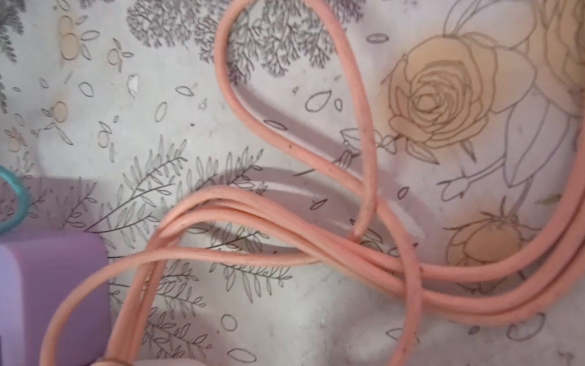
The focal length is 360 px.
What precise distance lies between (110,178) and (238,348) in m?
0.079

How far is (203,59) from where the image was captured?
12.6cm

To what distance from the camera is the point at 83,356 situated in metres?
0.136

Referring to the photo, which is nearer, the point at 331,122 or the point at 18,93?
the point at 331,122

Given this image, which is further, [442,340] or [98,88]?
[98,88]

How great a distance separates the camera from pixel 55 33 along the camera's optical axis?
0.158 metres

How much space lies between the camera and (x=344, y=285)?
0.103 m

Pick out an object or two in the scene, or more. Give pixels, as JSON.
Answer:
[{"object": "pink cable", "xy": [368, 257]}]

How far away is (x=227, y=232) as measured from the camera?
12.2cm

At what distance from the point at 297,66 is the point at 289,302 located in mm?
68

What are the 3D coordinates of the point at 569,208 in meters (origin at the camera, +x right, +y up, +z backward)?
(0.064, -0.006, -0.077)

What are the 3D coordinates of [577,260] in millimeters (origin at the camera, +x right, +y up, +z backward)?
(65, -17, -75)

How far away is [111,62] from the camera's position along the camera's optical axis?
14.5 centimetres

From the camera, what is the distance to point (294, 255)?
0.350 ft

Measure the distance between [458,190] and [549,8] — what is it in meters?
0.043

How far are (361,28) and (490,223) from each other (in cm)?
6.0

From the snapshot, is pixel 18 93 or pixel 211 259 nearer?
pixel 211 259

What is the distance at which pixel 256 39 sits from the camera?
0.117 meters
